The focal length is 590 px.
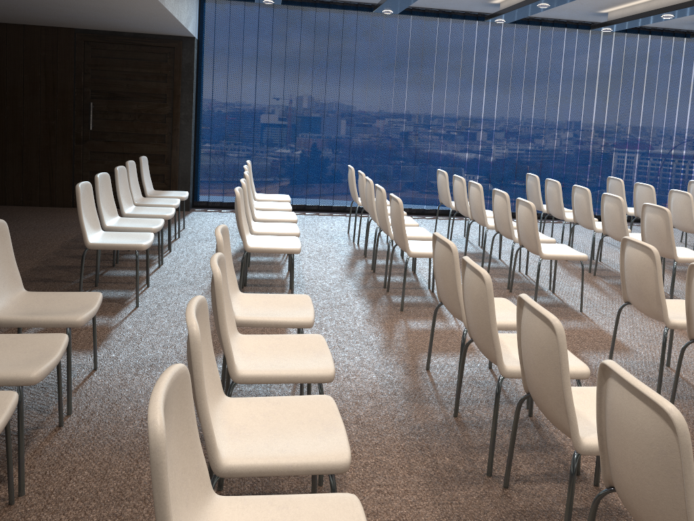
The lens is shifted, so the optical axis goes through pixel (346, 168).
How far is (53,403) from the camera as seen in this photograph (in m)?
3.01

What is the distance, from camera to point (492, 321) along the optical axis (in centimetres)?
260

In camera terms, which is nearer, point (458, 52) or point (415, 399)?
point (415, 399)

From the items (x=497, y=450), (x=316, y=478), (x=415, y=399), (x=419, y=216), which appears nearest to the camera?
(x=316, y=478)

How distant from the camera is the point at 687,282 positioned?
3.13 metres

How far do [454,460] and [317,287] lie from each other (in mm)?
2627

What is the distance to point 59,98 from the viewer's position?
8.09 metres

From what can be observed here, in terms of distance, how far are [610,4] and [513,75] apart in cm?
179

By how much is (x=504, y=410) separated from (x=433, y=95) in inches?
248

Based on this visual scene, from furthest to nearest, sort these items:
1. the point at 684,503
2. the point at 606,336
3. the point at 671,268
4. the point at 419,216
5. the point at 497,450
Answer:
the point at 419,216 → the point at 671,268 → the point at 606,336 → the point at 497,450 → the point at 684,503

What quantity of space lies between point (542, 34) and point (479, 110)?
1.52m

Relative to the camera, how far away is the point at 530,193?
7.65 m

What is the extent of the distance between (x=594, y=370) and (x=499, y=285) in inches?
72.5

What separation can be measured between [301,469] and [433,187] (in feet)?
24.8

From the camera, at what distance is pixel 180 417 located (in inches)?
60.3

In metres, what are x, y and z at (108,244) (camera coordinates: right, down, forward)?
(-1.78, 0.57, 4.44)

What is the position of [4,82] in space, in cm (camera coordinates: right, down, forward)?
(-460, -116, 798)

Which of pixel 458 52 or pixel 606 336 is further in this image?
pixel 458 52

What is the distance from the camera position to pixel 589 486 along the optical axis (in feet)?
8.47

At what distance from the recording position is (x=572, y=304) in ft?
17.0

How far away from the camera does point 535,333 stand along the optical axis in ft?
7.09

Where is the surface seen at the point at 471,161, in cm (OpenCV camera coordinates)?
(193, -11, 924)

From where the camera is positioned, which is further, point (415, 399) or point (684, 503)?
point (415, 399)
